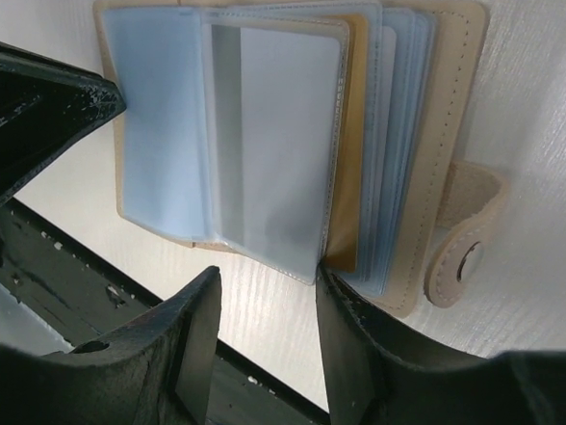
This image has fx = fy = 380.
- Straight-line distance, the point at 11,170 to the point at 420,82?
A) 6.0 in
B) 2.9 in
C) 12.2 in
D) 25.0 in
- A
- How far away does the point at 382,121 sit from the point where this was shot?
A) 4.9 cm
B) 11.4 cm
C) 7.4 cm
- B
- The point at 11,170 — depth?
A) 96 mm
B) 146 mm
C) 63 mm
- B
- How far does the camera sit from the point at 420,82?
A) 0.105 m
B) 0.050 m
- A
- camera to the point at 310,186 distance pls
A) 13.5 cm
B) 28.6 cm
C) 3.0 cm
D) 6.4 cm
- A
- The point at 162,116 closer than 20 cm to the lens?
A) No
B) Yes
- B
